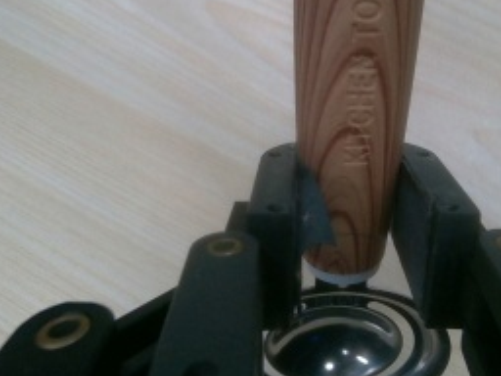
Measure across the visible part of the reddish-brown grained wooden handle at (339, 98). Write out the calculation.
True size ≈ 2.3 cm
Endpoints: (296, 98), (409, 98)
Apparent size = 409 - 296 = 113 px
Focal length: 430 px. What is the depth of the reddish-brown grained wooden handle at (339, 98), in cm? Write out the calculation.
Distance from the camera = focal length · true size / apparent size = 430 · 2.3 / 113 = 8.8 cm
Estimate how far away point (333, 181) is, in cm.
9.1
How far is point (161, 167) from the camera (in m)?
0.20
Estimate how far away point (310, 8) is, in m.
0.08
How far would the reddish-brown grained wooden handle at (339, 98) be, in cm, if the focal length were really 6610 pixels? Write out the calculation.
Distance from the camera = focal length · true size / apparent size = 6610 · 2.3 / 113 = 134.5 cm
